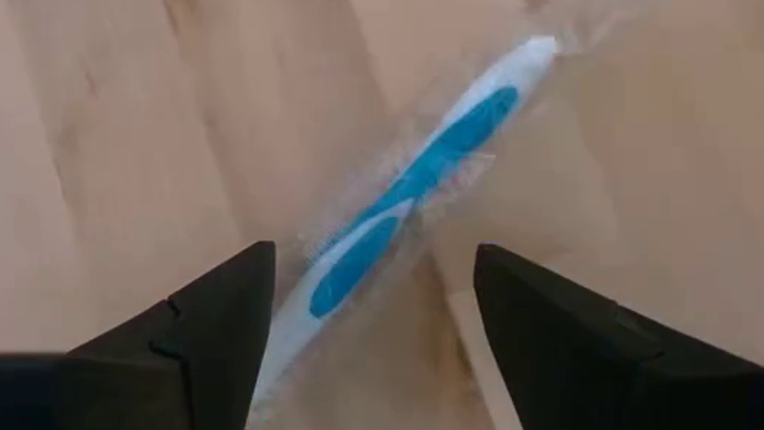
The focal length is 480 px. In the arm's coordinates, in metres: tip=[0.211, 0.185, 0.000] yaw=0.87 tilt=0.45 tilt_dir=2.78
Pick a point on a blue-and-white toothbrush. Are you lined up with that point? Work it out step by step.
Blue-and-white toothbrush: pixel (497, 94)
Where the gripper would land: (387, 256)
Gap right in the image ≈ 0.028 m
Gap up in the image ≈ 0.040 m
Image right, in the arm's axes = (cos(yaw), sin(yaw)) = (cos(0.87), sin(0.87)) = (0.645, 0.764)
Image up, in the arm's axes = (-sin(yaw), cos(yaw)) = (-0.764, 0.645)
Move = gap right × image right + gap up × image up = 0.028 × (0.645, 0.764) + 0.040 × (-0.764, 0.645) = (-0.013, 0.047) m
Target = tip + move = (0.211, 0.185) + (-0.013, 0.047) = (0.198, 0.232) m
Length of the move = √((-0.013)² + 0.047²) = 0.049 m
Lined up (within 0.02 m)? 0.049 ≥ 0.02, so no
